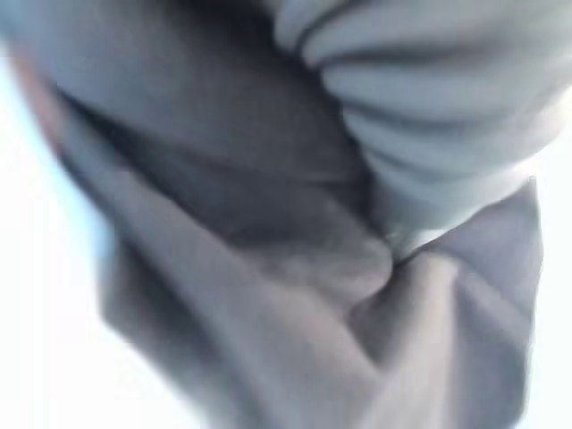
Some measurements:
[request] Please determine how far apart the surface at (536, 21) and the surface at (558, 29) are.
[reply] That's roughly 10 millimetres.
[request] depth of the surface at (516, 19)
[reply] I'd say 85 millimetres.
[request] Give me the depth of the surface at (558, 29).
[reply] About 88 millimetres.
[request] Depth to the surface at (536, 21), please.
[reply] I'd estimate 85 millimetres.
